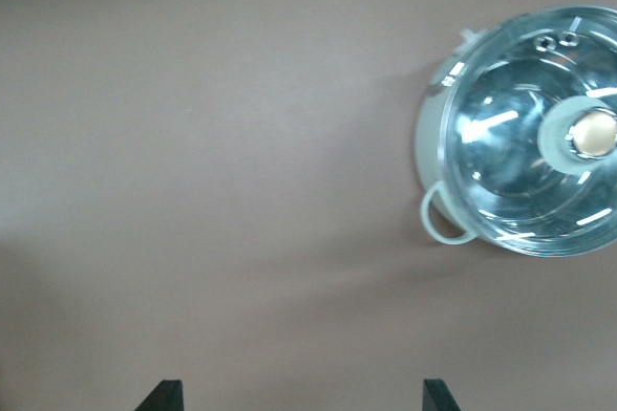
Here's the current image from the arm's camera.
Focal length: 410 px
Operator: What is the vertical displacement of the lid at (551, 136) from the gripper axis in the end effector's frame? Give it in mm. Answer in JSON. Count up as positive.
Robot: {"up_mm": 132}
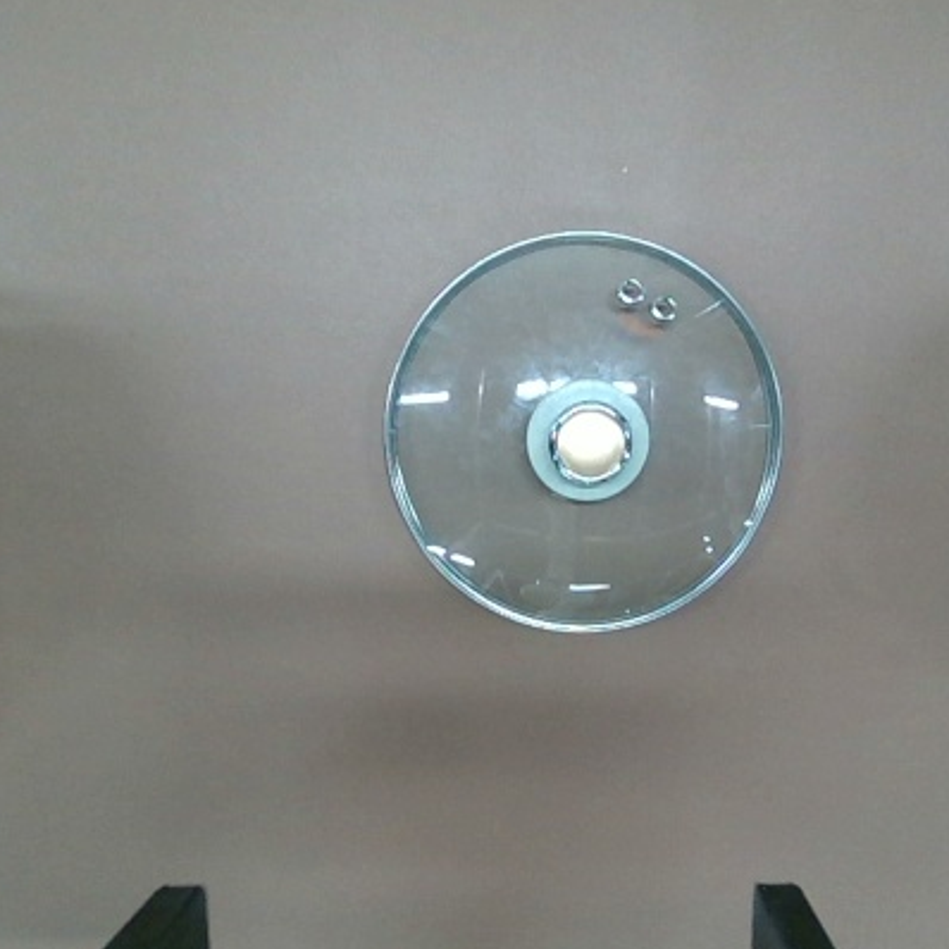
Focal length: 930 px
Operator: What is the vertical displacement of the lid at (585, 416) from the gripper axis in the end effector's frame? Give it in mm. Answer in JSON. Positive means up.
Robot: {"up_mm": 109}
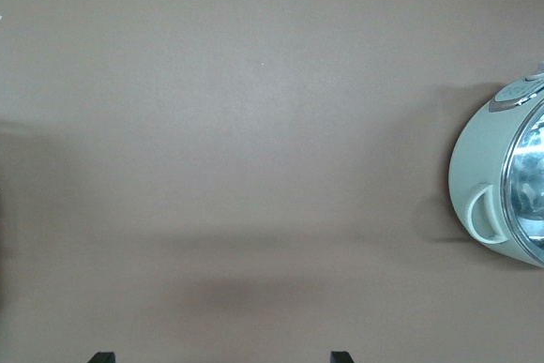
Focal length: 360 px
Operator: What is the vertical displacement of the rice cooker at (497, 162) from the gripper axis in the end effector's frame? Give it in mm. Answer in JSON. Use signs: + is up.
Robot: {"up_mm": 109}
